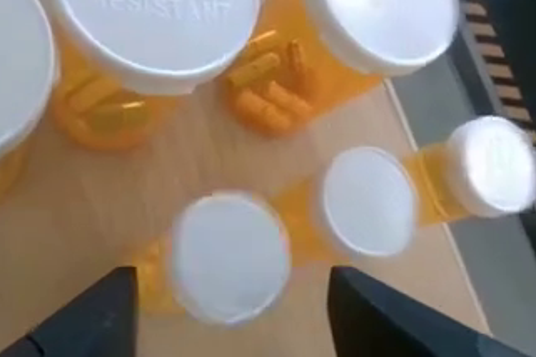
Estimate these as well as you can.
Alignment to the small orange bottle seen at (229, 254), two components please: lateral and vertical. I need it in millimeters. No need to be exact.
Left: 4 millimeters / up: 10 millimeters

what depth is the small orange bottle seen at (229, 254) at
1: 108 millimeters 2: 62 millimeters 3: 36 millimeters
1: 108 millimeters

